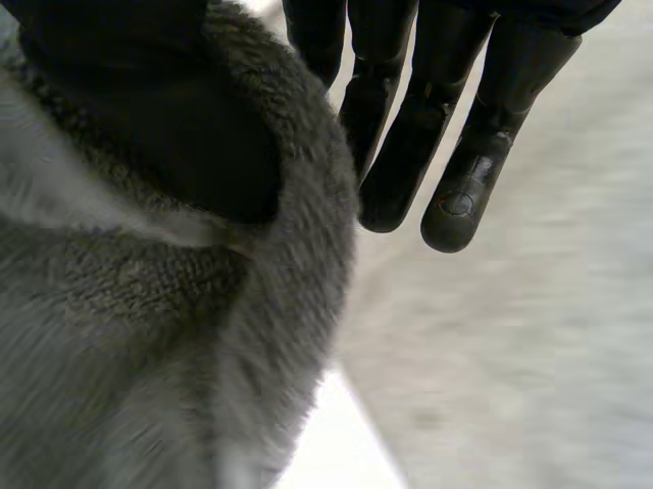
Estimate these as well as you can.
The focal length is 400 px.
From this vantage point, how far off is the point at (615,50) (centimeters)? 52.7
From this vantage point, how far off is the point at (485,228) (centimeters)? 53.8
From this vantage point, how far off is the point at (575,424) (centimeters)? 44.0
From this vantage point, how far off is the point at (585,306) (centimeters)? 46.6
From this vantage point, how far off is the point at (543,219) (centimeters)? 51.0
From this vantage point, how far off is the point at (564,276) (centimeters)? 48.3
